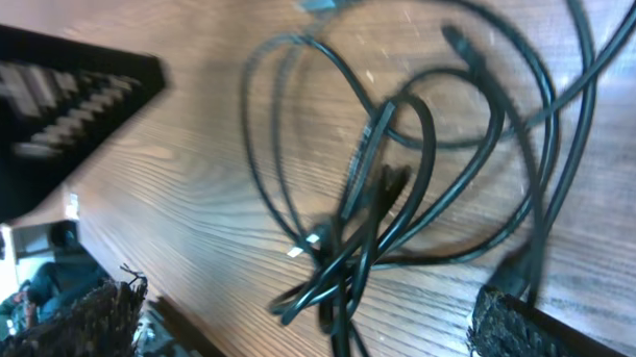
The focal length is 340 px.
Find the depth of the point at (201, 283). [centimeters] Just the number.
36.7
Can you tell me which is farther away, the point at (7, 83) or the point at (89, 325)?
point at (7, 83)
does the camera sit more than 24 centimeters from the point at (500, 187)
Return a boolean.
False
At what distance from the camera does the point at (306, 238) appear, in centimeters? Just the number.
24.8
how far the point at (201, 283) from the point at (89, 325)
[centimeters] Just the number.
31.7
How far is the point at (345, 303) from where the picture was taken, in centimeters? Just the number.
16.6
